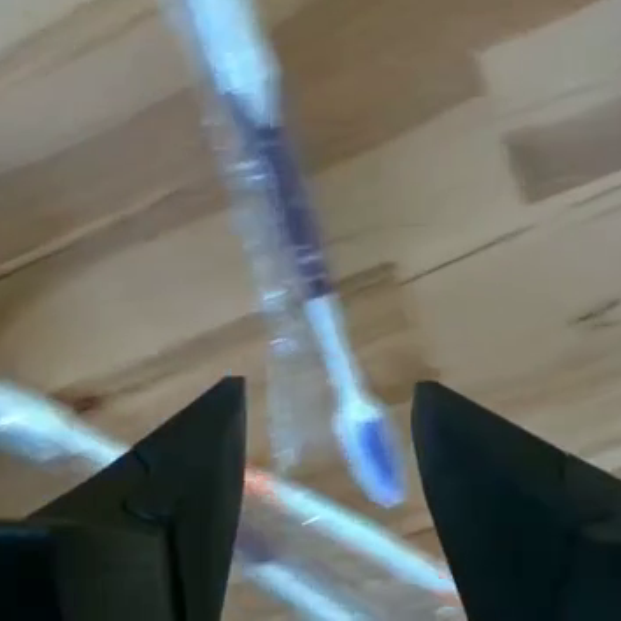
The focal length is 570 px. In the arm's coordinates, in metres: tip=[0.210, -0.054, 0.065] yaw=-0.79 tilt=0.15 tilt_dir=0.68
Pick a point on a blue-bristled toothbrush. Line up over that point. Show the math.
Blue-bristled toothbrush: at (221, 21)
Spot straight below the gripper: (304, 330)
Gap right in the image: about -0.022 m
Gap up in the image: about 0.087 m
Image right, in the arm's axes = (cos(yaw), sin(yaw)) = (cos(-0.79), sin(-0.79)) = (0.704, -0.710)
Image up, in the arm's axes = (-sin(yaw), cos(yaw)) = (0.710, 0.704)
Move = gap right * image right + gap up * image up = -0.022 * (0.704, -0.710) + 0.087 * (0.710, 0.704) = (0.046, 0.077) m
New position = tip + move = (0.210, -0.054) + (0.046, 0.077) = (0.256, 0.023) m
Distance to move = sqrt(0.046^2 + 0.077^2) = 0.090 m
Lined up before the move (within 0.02 m)? 0.090 >= 0.02, so no
